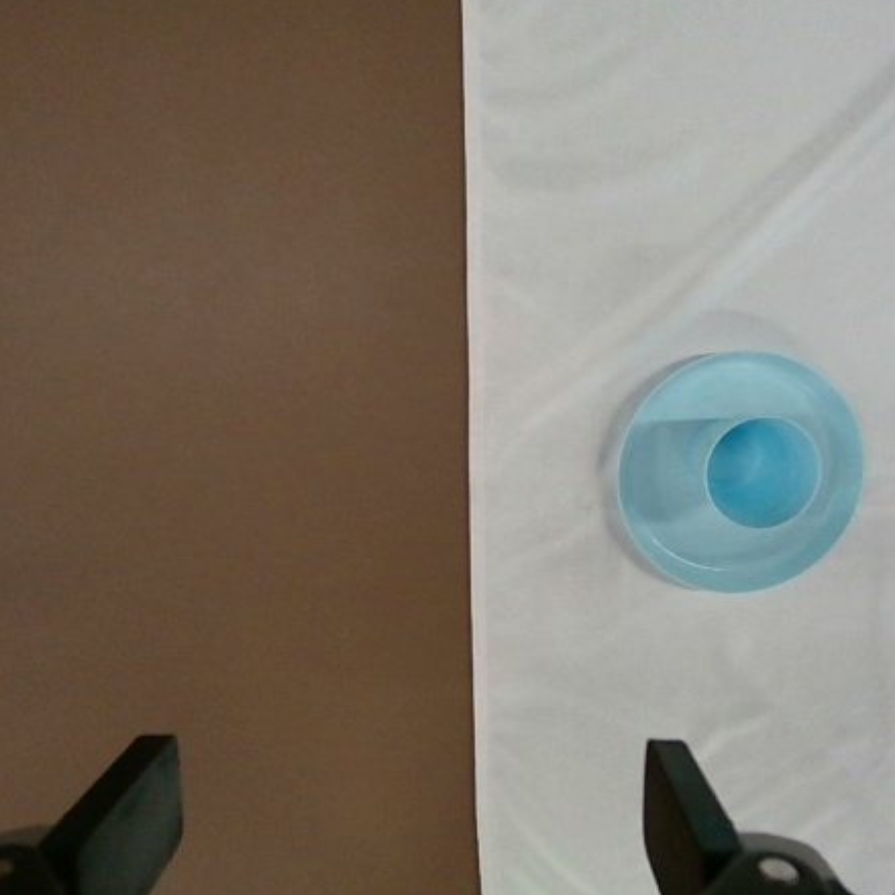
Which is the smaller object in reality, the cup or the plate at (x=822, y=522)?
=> the cup
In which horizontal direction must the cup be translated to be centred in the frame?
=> left
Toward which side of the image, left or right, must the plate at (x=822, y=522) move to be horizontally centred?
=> left
